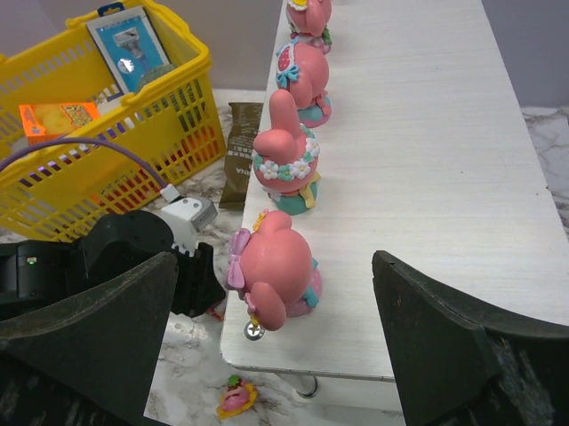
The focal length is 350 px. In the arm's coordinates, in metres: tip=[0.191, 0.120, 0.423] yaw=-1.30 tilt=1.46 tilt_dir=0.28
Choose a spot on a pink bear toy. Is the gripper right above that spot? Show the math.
Pink bear toy: at (273, 272)
Where the gripper would land: (278, 274)
Offset right in the picture ~ -0.002 m
Offset up in the picture ~ 0.001 m
Picture right, in the arm's axes = (cos(yaw), sin(yaw)) = (cos(-1.30), sin(-1.30)) = (0.267, -0.964)
Picture up, in the arm's axes = (-sin(yaw), cos(yaw)) = (0.964, 0.267)
Move = offset right * picture right + offset up * picture up = -0.002 * (0.267, -0.964) + 0.001 * (0.964, 0.267) = (0.000, 0.002) m
Goal = tip + move = (0.191, 0.120) + (0.000, 0.002) = (0.191, 0.122) m
Distance to move = sqrt(0.000**2 + 0.002**2) = 0.002 m
Lined up (within 0.02 m)? 0.002 < 0.02, so yes
